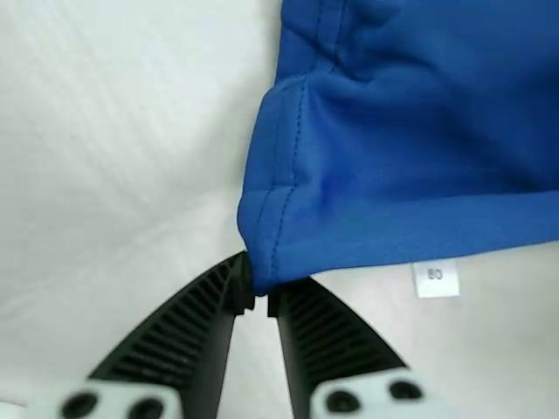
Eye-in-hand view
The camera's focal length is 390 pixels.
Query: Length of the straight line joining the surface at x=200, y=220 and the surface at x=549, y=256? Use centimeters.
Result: 15.1 centimeters.
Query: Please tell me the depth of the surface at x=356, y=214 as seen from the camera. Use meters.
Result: 0.153 meters.
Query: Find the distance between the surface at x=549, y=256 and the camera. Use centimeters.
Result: 16.9 centimeters.
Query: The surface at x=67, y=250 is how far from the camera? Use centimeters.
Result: 18.0 centimeters.
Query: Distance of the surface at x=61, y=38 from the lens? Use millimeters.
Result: 149 millimeters.
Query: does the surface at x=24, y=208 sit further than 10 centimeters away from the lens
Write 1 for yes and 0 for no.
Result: 1
